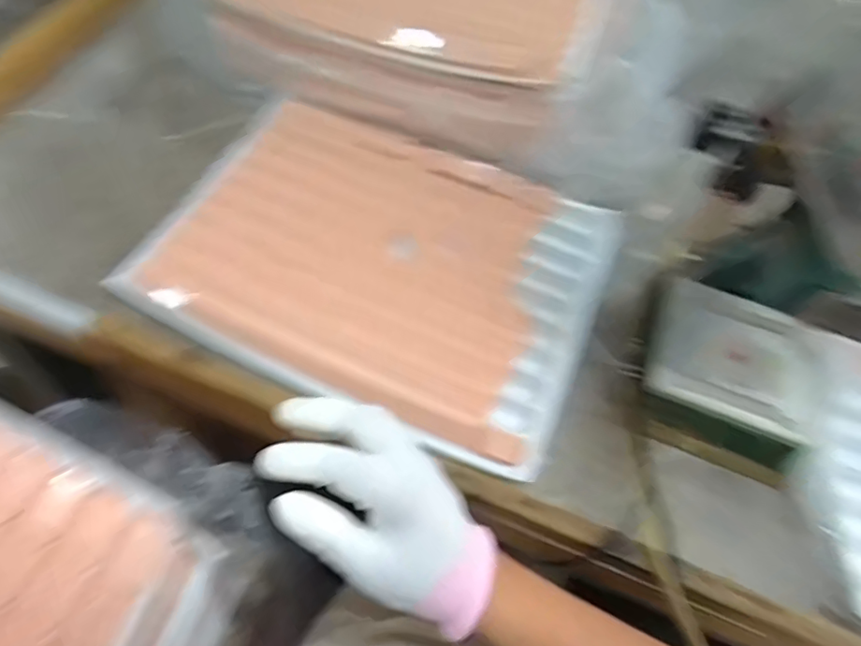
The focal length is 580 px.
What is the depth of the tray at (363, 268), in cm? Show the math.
Edge pixels: (105, 277), (551, 439)
Actual size: about 44.6 cm
Size in pixels = sqrt((551 - 105)^2 + (439 - 277)^2) = 475 px
Depth = focal length * actual size / size in pixels = 580 * 44.6 / 475 = 54.5 cm
